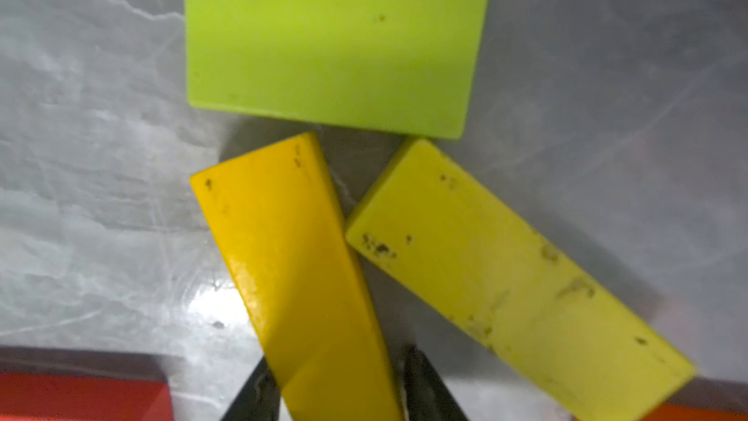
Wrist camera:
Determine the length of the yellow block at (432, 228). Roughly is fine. 91mm
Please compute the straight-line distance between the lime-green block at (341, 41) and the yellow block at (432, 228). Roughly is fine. 43mm
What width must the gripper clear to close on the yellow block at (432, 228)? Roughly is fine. 28mm
